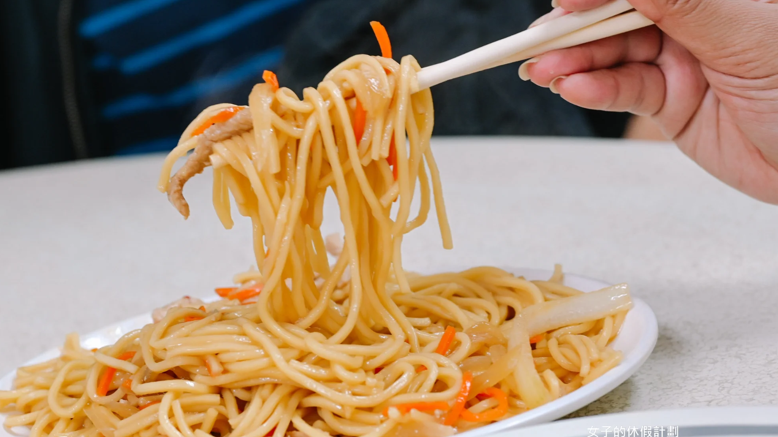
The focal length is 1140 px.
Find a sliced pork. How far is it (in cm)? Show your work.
Pixel: (204, 155)
Edges: (170, 201), (245, 108)
Span in the image = sqrt((245 - 170)^2 + (201 - 108)^2) = 119 px
True span ≈ 4.8 cm
Distance from the camera = focal length * true span / span in the image = 1140 * 4.8 / 119 = 46.0 cm
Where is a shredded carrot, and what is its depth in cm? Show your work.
Pixel: (417, 407)
Edges: (383, 409), (448, 405)
Span in the image = sqrt((448 - 383)^2 + (409 - 405)^2) = 65 px
True span ≈ 2.4 cm
Distance from the camera = focal length * true span / span in the image = 1140 * 2.4 / 65 = 42.1 cm
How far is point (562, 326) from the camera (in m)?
0.473
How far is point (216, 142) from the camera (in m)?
0.458
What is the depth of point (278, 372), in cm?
44.3
